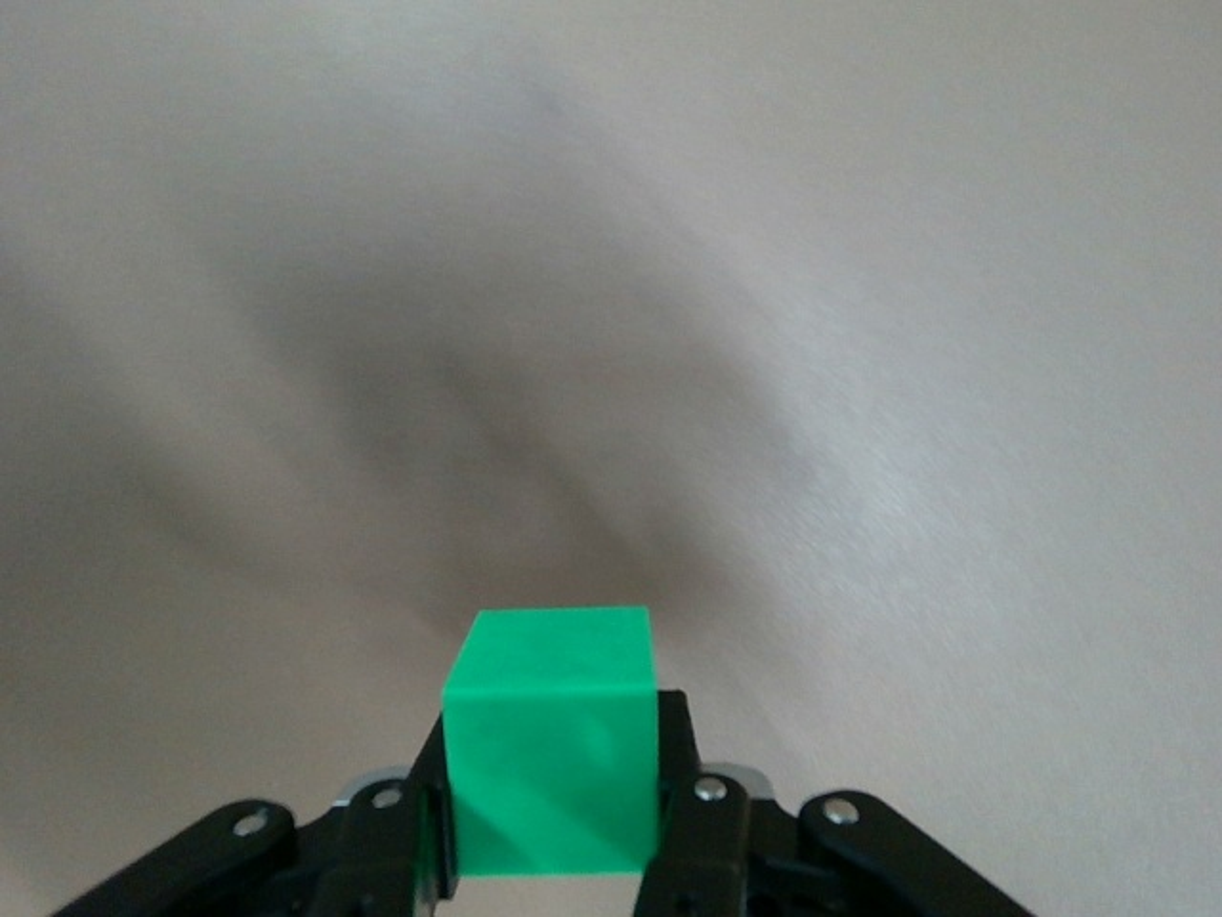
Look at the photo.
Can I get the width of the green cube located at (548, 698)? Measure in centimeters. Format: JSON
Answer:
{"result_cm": 3.4}
